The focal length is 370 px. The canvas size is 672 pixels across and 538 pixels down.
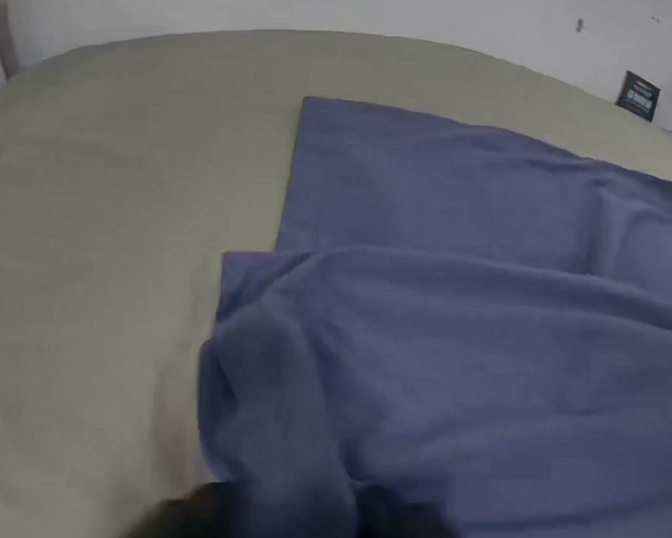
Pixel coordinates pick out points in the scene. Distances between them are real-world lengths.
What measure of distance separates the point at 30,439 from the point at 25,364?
4.0 centimetres

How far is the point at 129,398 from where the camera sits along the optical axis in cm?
12.5

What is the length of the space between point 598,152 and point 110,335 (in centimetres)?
53.9

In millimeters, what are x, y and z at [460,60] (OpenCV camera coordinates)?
(259, -435, 670)

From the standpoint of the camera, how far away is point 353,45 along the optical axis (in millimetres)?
642

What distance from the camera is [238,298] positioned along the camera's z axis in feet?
0.535

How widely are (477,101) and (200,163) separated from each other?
1.172 feet

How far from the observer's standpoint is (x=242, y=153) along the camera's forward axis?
256mm

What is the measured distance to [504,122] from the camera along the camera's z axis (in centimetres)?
37.9

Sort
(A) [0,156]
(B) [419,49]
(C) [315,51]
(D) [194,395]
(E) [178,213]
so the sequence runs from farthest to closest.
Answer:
(B) [419,49] > (C) [315,51] > (A) [0,156] > (E) [178,213] > (D) [194,395]

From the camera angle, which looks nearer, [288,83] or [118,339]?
[118,339]

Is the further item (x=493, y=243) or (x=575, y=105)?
(x=575, y=105)

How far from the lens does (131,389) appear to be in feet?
0.418

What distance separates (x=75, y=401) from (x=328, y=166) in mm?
202

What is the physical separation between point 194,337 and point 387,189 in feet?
0.502

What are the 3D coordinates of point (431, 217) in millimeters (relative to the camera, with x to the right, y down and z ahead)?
(61, -34, 233)

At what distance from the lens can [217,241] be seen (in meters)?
0.188

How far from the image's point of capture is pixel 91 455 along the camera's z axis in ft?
0.347

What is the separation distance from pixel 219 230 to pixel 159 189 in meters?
0.065

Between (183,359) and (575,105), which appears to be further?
(575,105)

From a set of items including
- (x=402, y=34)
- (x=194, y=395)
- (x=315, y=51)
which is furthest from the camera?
(x=402, y=34)

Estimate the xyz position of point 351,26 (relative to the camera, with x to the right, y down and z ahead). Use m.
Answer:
(0.055, -0.622, 0.828)

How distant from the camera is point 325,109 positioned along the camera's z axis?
303 mm
